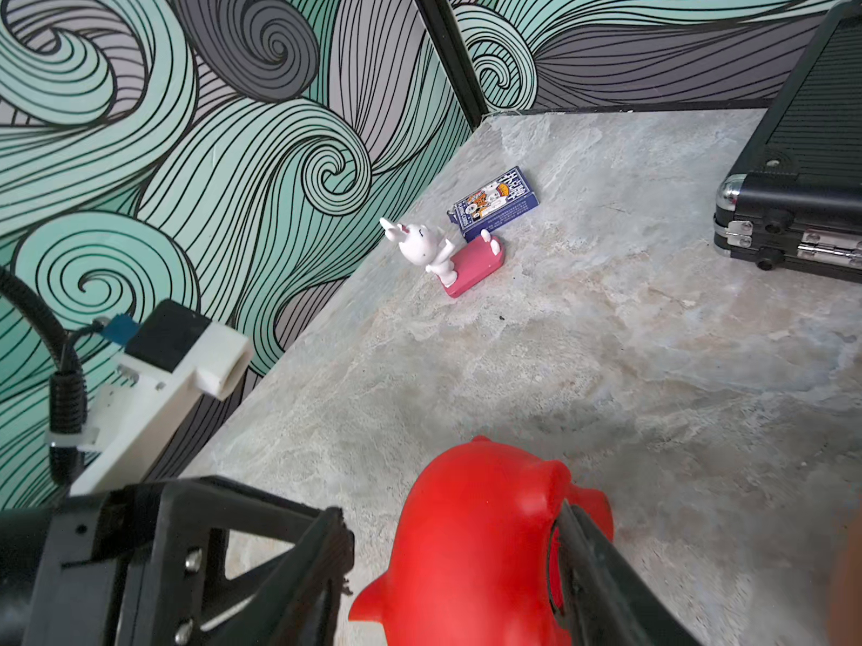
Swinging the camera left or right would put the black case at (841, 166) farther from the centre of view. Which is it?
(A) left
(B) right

A

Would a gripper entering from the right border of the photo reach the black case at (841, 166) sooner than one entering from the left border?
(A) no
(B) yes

B

